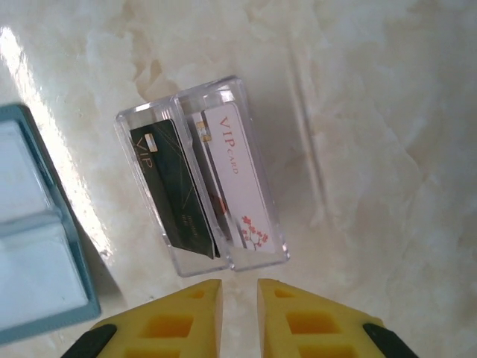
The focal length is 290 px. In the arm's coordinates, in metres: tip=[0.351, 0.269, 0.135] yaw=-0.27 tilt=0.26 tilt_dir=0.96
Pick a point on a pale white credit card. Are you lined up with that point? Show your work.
Pale white credit card: pixel (235, 186)
Going straight down, the gripper lands at: (226, 214)
Offset right in the image ~ 0.004 m
Offset up in the image ~ 0.018 m
Image right, in the arm's axes = (cos(yaw), sin(yaw)) = (cos(-0.27), sin(-0.27)) = (0.964, -0.267)
Image up, in the arm's axes = (-sin(yaw), cos(yaw)) = (0.267, 0.964)
Move = offset right * image right + offset up * image up = 0.004 * (0.964, -0.267) + 0.018 * (0.267, 0.964) = (0.009, 0.016) m
Goal = tip + move = (0.351, 0.269) + (0.009, 0.016) = (0.360, 0.285) m
Length of the move = sqrt(0.009**2 + 0.016**2) = 0.018 m
Lined up (within 0.02 m)? 0.018 < 0.02, so yes
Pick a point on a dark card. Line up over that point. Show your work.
Dark card: pixel (156, 143)
Going straight down, the gripper lands at: (226, 214)
Offset right in the image ~ -0.039 m
Offset up in the image ~ 0.040 m
Image right, in the arm's axes = (cos(yaw), sin(yaw)) = (cos(-0.27), sin(-0.27)) = (0.964, -0.267)
Image up, in the arm's axes = (-sin(yaw), cos(yaw)) = (0.267, 0.964)
Move = offset right * image right + offset up * image up = -0.039 * (0.964, -0.267) + 0.040 * (0.267, 0.964) = (-0.027, 0.049) m
Goal = tip + move = (0.351, 0.269) + (-0.027, 0.049) = (0.324, 0.318) m
Length of the move = sqrt((-0.027)**2 + 0.049**2) = 0.056 m
Lined up before the move (within 0.02 m)? 0.056 >= 0.02, so no
